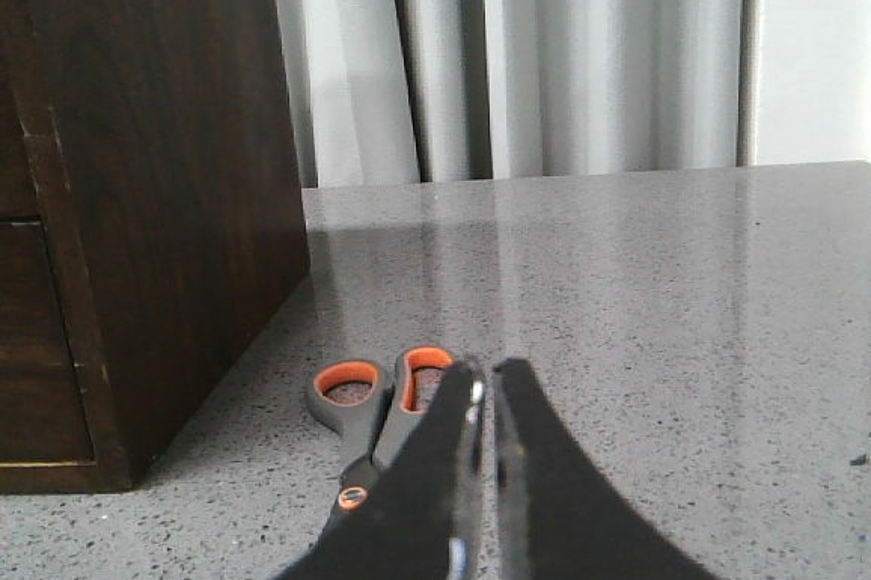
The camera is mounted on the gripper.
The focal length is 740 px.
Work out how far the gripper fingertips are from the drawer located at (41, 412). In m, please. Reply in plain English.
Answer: Measured from the fingertips, the drawer located at (41, 412) is 0.247 m away.
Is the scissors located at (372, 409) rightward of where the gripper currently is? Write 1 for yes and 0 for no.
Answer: 0
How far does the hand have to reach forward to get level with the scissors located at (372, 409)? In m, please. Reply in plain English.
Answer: Ignoring sideways offset, the scissors located at (372, 409) are ahead of the fingertips along the tool axis by 0.178 m.
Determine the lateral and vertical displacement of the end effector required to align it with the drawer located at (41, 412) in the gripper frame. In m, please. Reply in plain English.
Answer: Aligning the claw with the drawer located at (41, 412) in the end effector's frame takes 0.171 m to the left and 0.102 m down.
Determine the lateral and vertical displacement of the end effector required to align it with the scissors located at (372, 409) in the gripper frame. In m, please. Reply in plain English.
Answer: In the gripper's own frame, pointing the fingers straight at the scissors located at (372, 409) calls for a shift of 0.049 m to the left and 0.126 m down.
